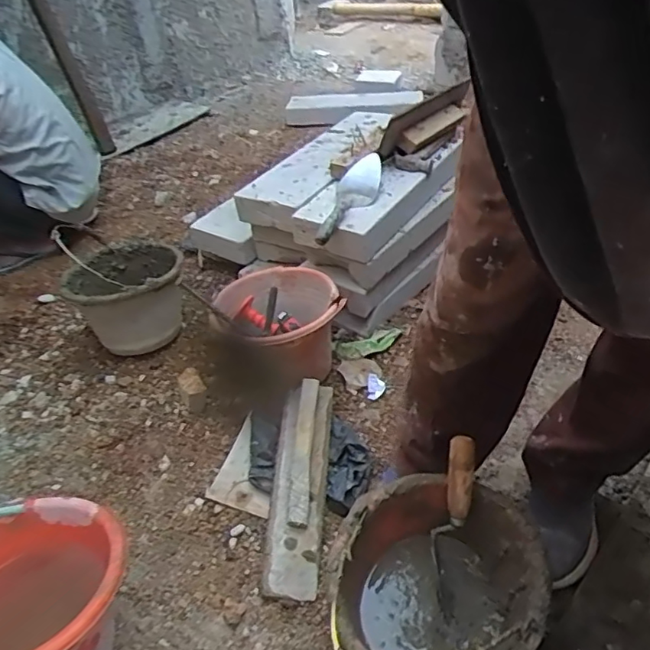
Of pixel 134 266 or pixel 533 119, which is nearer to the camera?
pixel 533 119

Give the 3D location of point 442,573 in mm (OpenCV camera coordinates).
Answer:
(177, 376, 838)

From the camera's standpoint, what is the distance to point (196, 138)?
262.5cm

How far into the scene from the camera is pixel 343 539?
2.484 ft

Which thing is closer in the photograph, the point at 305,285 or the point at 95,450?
the point at 95,450

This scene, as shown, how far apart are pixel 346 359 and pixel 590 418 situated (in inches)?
23.53

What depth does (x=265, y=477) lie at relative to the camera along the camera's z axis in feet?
3.42

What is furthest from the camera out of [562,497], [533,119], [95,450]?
[95,450]

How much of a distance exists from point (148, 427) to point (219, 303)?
30.7 cm

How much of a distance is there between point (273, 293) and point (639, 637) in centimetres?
87.1

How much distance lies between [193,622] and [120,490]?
304 mm

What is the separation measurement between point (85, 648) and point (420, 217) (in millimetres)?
1075

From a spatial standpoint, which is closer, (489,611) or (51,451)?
(489,611)

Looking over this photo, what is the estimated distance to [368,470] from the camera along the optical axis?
3.476 ft

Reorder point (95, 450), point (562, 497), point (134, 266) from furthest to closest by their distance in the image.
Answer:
point (134, 266) > point (95, 450) > point (562, 497)

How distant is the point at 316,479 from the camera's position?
1.03 m

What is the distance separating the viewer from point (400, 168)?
135.4 cm

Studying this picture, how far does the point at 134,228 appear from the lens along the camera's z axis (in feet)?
6.19

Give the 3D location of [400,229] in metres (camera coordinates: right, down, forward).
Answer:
(0.175, -0.223, 1.291)

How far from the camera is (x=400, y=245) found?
1.32 m

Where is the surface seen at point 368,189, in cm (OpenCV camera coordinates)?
(10.2, -31.4, 128.6)

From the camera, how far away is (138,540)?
3.282 feet

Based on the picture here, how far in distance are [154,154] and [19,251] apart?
0.95 m
